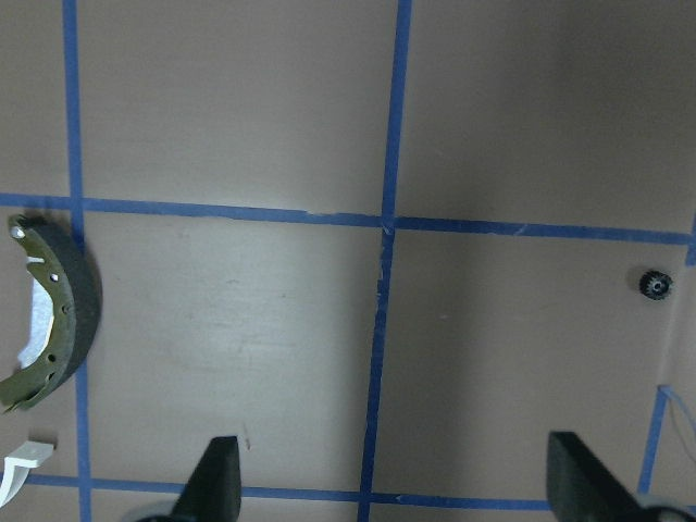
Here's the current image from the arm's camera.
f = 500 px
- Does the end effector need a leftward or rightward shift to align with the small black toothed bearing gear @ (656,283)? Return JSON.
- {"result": "right"}
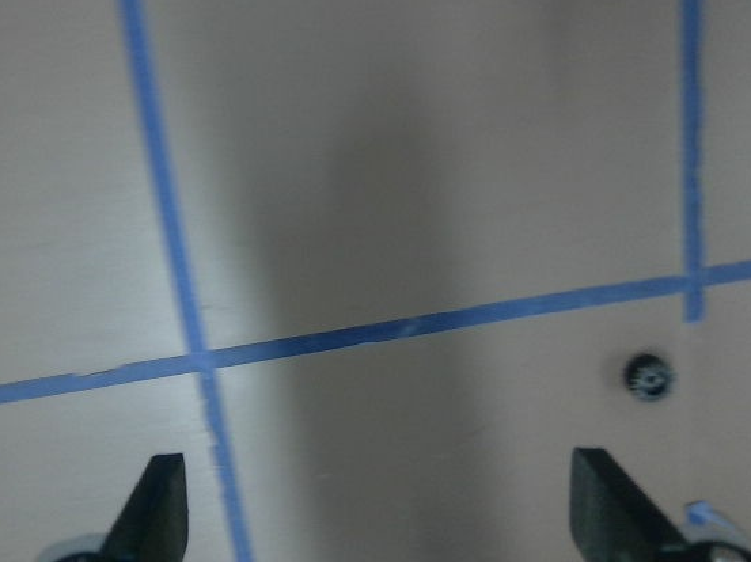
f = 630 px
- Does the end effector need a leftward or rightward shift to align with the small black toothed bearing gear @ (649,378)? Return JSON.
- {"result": "right"}
